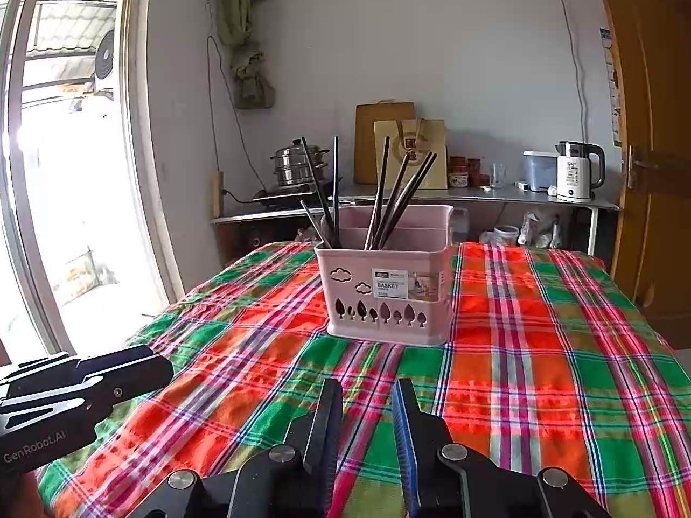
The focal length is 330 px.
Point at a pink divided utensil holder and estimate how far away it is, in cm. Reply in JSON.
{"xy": [392, 296], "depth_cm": 35.7}
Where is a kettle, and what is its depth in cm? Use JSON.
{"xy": [574, 165], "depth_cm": 98.4}
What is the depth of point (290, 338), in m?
0.398
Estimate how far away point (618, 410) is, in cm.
22.8
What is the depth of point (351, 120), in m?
1.576
